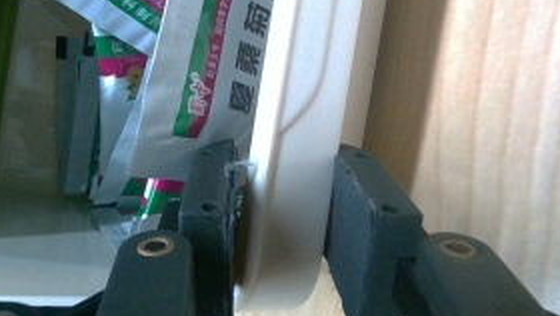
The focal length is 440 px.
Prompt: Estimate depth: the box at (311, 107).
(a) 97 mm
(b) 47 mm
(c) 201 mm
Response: (a) 97 mm

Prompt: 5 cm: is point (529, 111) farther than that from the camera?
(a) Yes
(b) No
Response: (a) Yes

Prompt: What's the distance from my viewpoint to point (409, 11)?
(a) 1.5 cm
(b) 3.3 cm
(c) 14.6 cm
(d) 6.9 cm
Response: (c) 14.6 cm

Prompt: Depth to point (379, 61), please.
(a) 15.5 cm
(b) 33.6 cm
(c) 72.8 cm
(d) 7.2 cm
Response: (a) 15.5 cm

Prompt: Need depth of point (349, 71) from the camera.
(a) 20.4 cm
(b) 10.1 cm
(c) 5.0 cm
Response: (b) 10.1 cm

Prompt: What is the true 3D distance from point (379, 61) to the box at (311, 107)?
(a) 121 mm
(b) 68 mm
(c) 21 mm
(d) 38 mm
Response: (b) 68 mm

